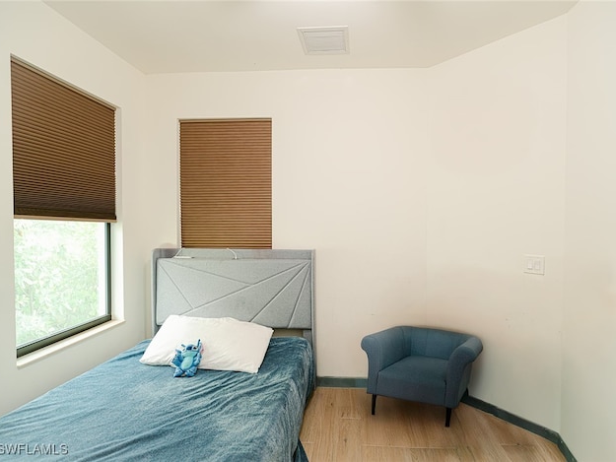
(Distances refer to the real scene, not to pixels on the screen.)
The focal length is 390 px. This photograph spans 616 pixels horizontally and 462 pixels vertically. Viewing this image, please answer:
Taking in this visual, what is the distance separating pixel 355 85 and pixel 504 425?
9.51 ft

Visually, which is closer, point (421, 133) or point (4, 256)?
point (4, 256)

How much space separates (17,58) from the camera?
85.1 inches

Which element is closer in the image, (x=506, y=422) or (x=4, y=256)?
(x=4, y=256)

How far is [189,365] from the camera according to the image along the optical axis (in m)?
2.49

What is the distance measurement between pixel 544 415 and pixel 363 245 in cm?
175

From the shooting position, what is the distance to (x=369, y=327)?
3378mm

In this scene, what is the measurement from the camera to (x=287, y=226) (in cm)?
342

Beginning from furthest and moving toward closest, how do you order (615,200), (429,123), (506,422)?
(429,123)
(506,422)
(615,200)

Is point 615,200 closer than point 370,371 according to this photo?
Yes

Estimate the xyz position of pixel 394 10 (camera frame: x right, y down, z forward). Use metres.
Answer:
(0.54, -1.38, 2.42)

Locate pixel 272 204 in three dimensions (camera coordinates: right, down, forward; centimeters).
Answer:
(-32, -24, 344)

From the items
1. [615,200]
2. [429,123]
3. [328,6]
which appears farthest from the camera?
[429,123]

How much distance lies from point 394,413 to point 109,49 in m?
3.53

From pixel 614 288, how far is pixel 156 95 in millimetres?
3640

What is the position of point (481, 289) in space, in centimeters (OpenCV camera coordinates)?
(135, 45, 300)

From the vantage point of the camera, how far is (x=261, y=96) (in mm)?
3411

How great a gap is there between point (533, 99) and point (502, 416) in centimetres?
228

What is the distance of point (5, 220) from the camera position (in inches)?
80.4

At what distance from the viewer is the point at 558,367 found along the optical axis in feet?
8.34

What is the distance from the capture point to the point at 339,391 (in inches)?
131

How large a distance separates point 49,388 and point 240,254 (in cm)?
162

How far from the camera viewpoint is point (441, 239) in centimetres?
324
